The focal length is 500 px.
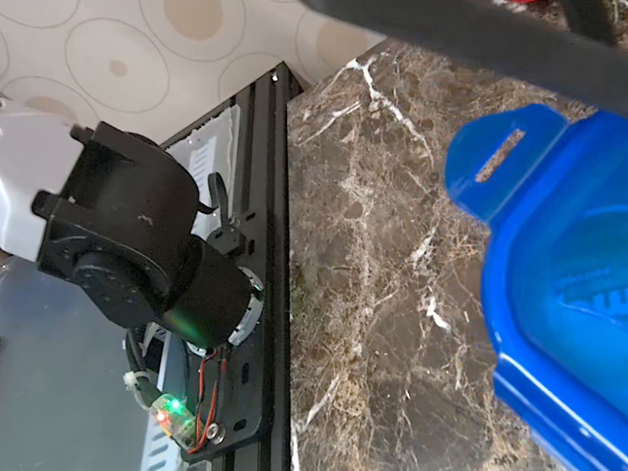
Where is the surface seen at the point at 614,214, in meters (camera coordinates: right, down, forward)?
(0.068, -0.004, 0.105)

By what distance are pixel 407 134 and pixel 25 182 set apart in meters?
0.259

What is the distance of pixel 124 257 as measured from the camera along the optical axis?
11.68 inches

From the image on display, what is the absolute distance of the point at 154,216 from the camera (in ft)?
1.001

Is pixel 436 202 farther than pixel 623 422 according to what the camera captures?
Yes

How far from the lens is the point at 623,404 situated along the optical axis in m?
0.085

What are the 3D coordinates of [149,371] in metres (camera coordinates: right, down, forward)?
(-0.126, 0.102, 0.409)

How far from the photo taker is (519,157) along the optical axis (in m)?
0.120

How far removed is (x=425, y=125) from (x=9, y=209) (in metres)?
0.278

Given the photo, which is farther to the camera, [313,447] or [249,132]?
[249,132]

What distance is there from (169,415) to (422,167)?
244mm

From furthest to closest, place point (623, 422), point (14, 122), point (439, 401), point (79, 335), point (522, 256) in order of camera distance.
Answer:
point (79, 335) → point (14, 122) → point (439, 401) → point (522, 256) → point (623, 422)

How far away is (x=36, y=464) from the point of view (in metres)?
0.451

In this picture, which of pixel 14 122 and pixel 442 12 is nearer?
pixel 442 12

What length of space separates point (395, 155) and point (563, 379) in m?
0.322

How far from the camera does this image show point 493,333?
0.103 m

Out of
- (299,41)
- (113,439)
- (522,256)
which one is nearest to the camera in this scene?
(522,256)

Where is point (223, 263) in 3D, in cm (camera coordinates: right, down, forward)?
(-6.1, 2.0, 36.3)

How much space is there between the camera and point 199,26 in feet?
1.901

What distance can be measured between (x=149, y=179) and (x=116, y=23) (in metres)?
0.335

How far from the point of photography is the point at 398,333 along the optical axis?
304 millimetres

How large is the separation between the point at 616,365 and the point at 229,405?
0.952 feet

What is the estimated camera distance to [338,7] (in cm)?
8.4
